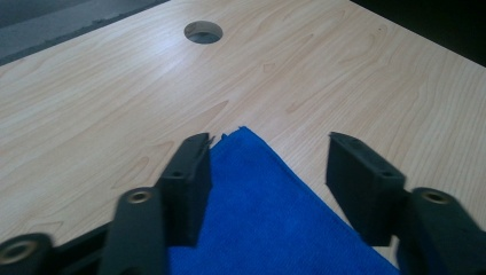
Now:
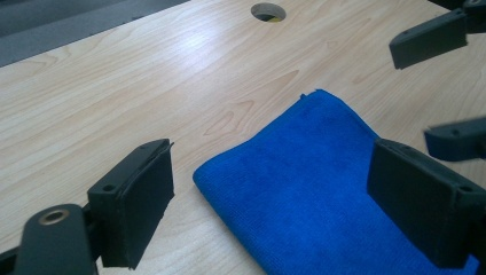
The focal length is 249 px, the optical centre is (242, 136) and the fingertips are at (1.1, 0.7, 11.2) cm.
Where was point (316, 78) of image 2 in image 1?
[247, 108]
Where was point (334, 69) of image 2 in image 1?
[267, 96]
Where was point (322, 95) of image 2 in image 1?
[244, 135]
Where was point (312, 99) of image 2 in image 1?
[232, 139]
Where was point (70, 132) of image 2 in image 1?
out of view
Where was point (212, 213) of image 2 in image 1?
out of view
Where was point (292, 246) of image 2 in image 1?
out of view
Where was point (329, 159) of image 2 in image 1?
[247, 210]
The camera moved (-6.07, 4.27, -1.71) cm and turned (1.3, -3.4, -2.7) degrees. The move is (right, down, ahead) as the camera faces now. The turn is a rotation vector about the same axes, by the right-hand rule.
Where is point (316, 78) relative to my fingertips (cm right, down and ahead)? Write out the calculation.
Same point in image 1: (247, 108)
Lens distortion: small
With the camera's turn undone = (247, 108) rotated by (-1.3, 3.4, 2.7) degrees = (263, 114)
Shift in x = 263 - 316 = -53 px
Pixels from centre = 263 - 242 = 21 px
Depth = (focal length * move right - pixels from centre * move ahead) / shift = (249 * (-6.07) - 21 * (-1.71)) / (-53) = (-1511.43 - (-35.91)) / (-53) = -1475.52 / (-53) = 27.8 cm
Right of the camera = (x - centre x) * depth / focal length = (316 - 242) * 27.8 / 249 = 8.3 cm
Down from the camera = (y - centre y) * depth / focal length = (78 - 136) * 27.8 / 249 = -6.5 cm
From the fingertips = (right, down, depth) - fingertips = (8.3, -6.5, 27.8) - (1.1, 0.7, 11.2) = (7.2, -7.2, 16.6) cm
If I closed now, would that point be between the fingertips? no
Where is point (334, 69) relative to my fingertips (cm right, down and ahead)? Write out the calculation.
Same point in image 1: (267, 96)
Lens distortion: small
With the camera's turn undone = (267, 96) rotated by (-1.3, 3.4, 2.7) degrees = (284, 103)
Shift in x = 284 - 334 = -50 px
Pixels from centre = 284 - 242 = 42 px
Depth = (focal length * move right - pixels from centre * move ahead) / shift = (249 * (-6.07) - 42 * (-1.71)) / (-50) = (-1511.43 - (-71.82)) / (-50) = -1439.61 / (-50) = 28.8 cm
Right of the camera: about 10.7 cm
Down from the camera: about -7.9 cm
From the fingertips = (right, down, depth) - fingertips = (10.7, -7.9, 28.8) - (1.1, 0.7, 11.2) = (9.6, -8.6, 17.6) cm
If I closed now, would that point be between the fingertips? no
